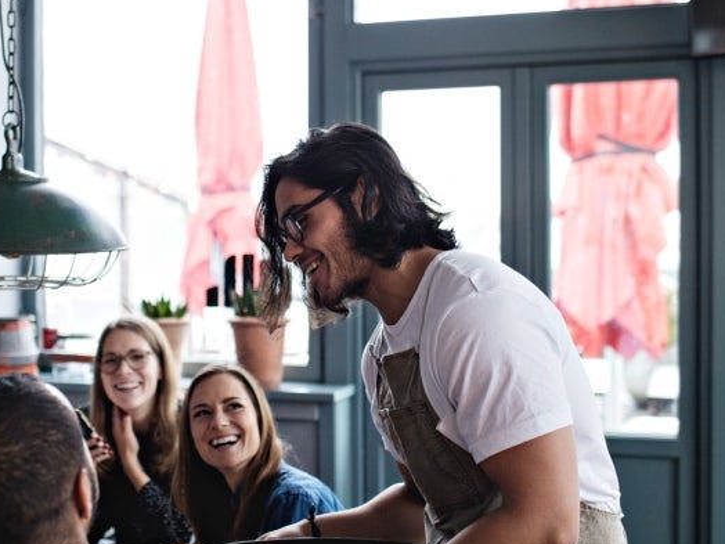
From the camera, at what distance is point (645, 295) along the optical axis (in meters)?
3.71

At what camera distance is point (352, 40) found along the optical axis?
12.7ft

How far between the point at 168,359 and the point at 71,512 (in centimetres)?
194

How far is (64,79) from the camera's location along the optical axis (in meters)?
4.40

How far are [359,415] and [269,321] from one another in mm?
1843

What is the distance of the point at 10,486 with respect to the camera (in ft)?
4.42

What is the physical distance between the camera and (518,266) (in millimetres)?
3793

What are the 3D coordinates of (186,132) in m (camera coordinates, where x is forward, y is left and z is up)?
(4.23, 0.69, 0.55)

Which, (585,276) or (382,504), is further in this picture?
(585,276)

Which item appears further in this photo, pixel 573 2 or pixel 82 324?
pixel 82 324

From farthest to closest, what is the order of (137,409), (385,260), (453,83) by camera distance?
(453,83) > (137,409) > (385,260)

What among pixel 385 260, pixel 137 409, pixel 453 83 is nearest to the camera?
pixel 385 260

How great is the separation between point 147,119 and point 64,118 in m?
0.39

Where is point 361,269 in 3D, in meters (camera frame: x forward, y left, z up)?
(1.80, 0.00, 0.00)

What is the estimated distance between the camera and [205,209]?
4135 mm

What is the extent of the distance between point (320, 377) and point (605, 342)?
103 centimetres

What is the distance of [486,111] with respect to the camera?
3.83m

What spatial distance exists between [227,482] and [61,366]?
1.63 meters

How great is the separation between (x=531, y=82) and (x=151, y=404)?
5.56ft

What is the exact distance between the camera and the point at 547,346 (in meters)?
1.61

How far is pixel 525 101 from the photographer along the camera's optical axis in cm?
377

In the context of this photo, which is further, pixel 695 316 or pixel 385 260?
pixel 695 316

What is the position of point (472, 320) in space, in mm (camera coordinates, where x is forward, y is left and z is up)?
(1599, -161, -71)
